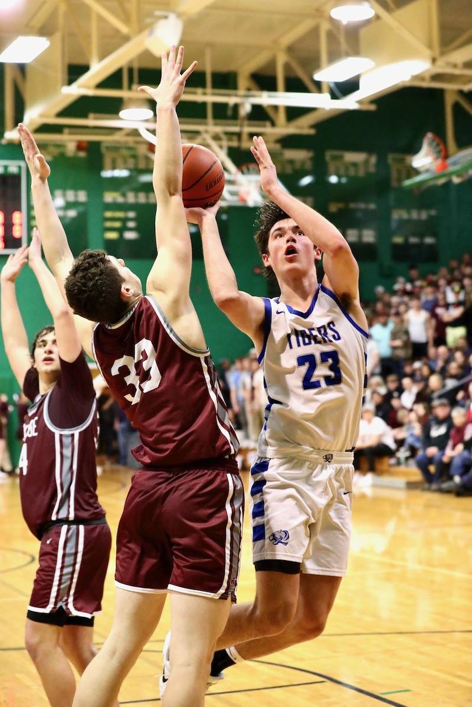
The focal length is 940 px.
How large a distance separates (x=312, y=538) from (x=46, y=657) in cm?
114

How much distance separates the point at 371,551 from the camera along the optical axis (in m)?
8.87

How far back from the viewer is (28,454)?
12.8ft

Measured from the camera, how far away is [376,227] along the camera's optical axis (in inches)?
896

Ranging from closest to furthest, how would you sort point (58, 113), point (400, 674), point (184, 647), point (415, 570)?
point (184, 647) → point (400, 674) → point (415, 570) → point (58, 113)

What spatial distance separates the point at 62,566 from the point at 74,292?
1.26 m

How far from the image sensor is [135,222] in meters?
21.0

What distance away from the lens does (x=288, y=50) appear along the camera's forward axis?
19469mm

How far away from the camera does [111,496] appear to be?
1386cm

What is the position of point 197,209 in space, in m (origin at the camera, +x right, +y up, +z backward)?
(-0.15, 0.55, -3.56)

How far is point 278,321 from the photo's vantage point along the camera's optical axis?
3750 millimetres

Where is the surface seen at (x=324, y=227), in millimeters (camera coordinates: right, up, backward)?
(345, 491, -3646)

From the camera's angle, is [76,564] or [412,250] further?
[412,250]

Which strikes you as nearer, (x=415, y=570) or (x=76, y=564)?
(x=76, y=564)

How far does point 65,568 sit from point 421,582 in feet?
14.2

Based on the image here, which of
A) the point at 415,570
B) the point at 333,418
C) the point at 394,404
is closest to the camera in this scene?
the point at 333,418

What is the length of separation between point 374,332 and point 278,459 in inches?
593

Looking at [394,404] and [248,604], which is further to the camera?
[394,404]

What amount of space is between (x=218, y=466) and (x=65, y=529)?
1.04 meters

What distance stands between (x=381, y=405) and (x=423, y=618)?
394 inches

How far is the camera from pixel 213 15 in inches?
684

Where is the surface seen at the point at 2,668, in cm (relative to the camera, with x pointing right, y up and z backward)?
(-123, -167, -495)

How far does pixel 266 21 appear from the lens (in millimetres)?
17562
